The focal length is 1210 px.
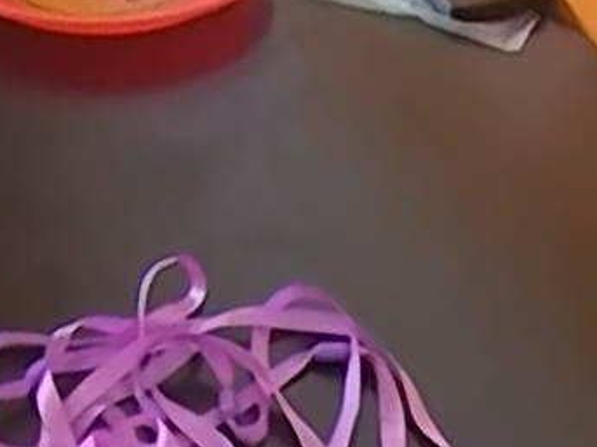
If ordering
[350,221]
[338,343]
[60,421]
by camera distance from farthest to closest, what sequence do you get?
[350,221]
[338,343]
[60,421]

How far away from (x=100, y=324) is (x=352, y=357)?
114mm

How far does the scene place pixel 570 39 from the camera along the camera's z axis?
0.83 m

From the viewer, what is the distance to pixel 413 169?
2.566ft

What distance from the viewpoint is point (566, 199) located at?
2.629 ft

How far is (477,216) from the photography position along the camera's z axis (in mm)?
794

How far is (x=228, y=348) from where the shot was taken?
53.4cm

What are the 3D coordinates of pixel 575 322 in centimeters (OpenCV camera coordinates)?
(17.6, 6.3, 78.3)

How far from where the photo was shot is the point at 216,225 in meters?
0.71

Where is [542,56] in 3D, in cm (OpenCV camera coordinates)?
(16.1, -11.1, 82.3)

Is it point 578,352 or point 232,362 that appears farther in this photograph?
point 578,352

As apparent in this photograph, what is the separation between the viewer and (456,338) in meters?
0.77

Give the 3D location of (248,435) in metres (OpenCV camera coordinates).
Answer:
(-0.021, 0.088, 0.499)

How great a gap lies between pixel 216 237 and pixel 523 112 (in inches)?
9.44

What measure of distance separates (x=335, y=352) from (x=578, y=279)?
29.9cm

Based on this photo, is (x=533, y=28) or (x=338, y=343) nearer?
(x=338, y=343)

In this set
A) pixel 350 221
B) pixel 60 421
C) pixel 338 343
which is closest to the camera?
pixel 60 421

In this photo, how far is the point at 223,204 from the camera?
70.4 centimetres

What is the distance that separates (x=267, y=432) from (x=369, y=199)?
0.922ft

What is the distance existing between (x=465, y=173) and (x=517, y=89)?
6.9cm

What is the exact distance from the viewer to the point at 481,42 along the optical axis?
0.81 meters

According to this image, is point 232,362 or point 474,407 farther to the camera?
point 474,407

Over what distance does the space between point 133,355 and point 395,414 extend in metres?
0.11
